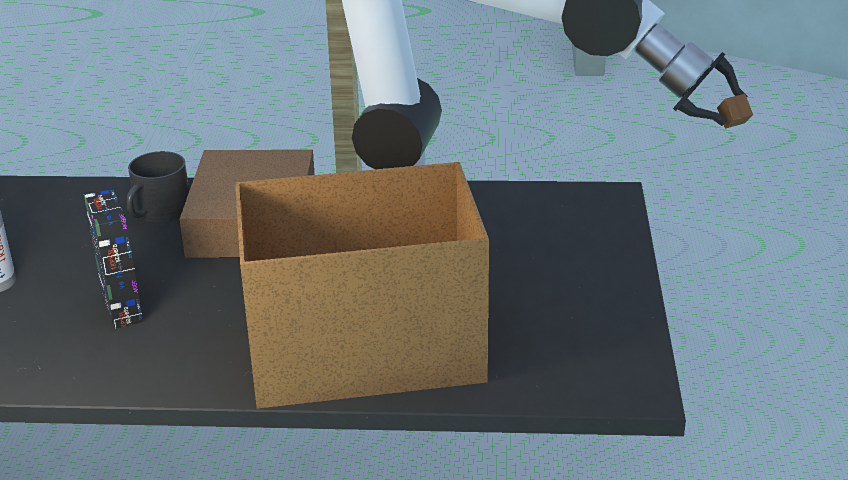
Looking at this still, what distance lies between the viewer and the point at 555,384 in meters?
1.647

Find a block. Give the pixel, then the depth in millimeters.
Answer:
(735, 110), 1726 millimeters

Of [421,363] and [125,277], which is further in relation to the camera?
[125,277]

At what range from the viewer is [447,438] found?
2613mm

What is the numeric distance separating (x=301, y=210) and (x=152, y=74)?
8.558 ft

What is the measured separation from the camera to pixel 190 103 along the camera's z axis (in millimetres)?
3965

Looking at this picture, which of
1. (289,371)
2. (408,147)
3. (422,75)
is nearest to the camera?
(289,371)

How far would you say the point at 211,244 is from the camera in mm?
1906

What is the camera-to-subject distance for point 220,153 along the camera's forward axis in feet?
6.735

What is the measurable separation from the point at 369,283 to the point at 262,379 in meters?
0.191

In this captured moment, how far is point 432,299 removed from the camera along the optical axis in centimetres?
156.9

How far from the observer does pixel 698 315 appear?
2.962 meters

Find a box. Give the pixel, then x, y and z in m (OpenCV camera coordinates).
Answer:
[113, 257], at (-0.419, 0.024, 1.711)

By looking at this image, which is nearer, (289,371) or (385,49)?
(289,371)

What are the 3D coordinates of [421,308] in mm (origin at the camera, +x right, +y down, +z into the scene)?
(-3, 85, 1574)

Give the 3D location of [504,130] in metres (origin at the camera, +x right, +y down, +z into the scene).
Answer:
(0.240, -0.326, 3.772)

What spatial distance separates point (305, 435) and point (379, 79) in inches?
41.31

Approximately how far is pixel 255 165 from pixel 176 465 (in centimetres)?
82.3

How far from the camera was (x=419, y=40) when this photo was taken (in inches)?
171.23
